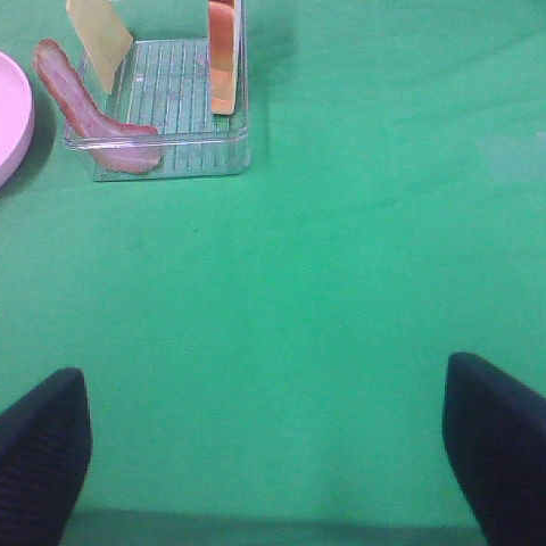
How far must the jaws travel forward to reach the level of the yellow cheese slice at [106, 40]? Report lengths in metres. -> The yellow cheese slice at [106, 40] is 0.412 metres ahead.
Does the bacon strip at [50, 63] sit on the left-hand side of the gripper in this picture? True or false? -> true
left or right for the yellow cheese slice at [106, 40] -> left
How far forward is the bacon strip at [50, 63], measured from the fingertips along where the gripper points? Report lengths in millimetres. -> Approx. 304 millimetres.
